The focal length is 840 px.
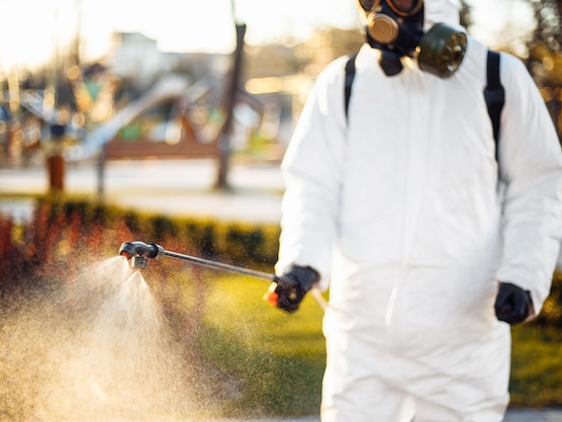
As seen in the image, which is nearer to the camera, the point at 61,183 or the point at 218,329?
the point at 218,329

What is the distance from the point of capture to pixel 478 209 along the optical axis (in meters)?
2.34

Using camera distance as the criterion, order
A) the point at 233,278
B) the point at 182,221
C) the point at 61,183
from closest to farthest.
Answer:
the point at 233,278
the point at 182,221
the point at 61,183

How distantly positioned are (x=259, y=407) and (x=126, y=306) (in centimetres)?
84

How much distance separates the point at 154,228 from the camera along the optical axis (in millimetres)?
8305

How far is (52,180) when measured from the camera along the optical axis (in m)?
13.1

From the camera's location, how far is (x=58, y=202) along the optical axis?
28.4 feet

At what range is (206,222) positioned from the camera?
8414mm

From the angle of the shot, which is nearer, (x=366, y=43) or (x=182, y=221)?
(x=366, y=43)

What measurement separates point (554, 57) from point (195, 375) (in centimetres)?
546

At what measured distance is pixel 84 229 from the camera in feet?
18.7

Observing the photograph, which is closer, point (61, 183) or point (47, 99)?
point (61, 183)

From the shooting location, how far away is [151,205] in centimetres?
1323

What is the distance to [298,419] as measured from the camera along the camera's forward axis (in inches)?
157

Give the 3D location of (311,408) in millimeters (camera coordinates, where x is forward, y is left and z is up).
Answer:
(4094, -151, -963)

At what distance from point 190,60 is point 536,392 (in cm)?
5735

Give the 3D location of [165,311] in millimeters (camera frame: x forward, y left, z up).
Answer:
(2557, 353, -305)

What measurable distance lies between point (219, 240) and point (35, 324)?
5.68 meters

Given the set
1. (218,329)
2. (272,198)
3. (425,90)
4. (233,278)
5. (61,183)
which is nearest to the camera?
(425,90)

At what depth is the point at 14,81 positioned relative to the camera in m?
8.05

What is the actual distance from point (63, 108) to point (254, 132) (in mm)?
9233

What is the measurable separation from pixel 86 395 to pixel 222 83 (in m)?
28.3

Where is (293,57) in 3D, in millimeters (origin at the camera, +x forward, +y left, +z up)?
(32562, -491, 5969)
